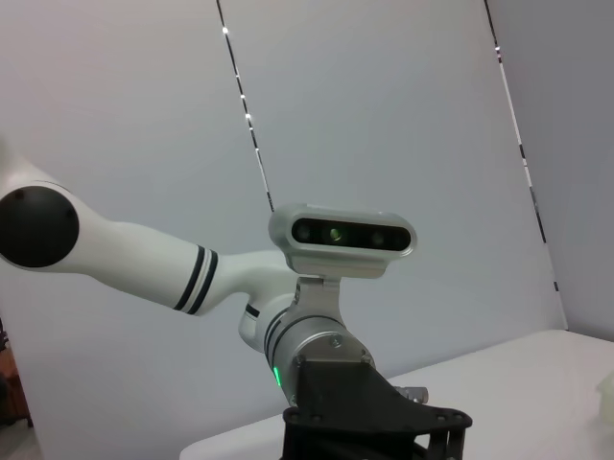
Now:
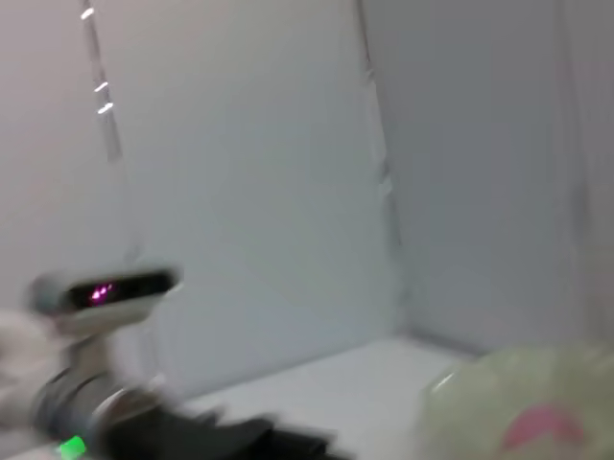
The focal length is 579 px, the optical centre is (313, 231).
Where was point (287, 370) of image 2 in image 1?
[436, 368]
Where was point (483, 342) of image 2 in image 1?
out of view
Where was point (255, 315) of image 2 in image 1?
[400, 314]
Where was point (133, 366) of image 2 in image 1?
hidden
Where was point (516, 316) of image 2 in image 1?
out of view
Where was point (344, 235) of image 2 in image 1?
[487, 230]
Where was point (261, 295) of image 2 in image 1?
[405, 294]
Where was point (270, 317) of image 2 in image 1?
[415, 316]
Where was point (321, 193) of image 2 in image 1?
[461, 189]
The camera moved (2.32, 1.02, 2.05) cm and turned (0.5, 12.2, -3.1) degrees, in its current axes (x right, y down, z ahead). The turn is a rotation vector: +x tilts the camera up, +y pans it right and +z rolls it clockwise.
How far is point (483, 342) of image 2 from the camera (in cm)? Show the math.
Same point in image 1: out of view, so can't triangulate
Depth: about 77.6 cm
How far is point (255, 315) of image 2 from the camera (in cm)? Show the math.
Same point in image 1: (400, 314)
Lens distortion: small
With the camera's turn undone = (400, 314) rotated by (-0.5, -12.2, 3.1) degrees = (271, 320)
Shift in x = 271 - 255 = 16 px
Pixels from centre = 271 - 313 = -42 px
Depth = (focal length * move right - pixels from centre * move ahead) / shift = (579 * 2.32 - (-42) * 2.05) / 16 = (1343.28 - (-86.1)) / 16 = 1429.38 / 16 = 89.3 cm
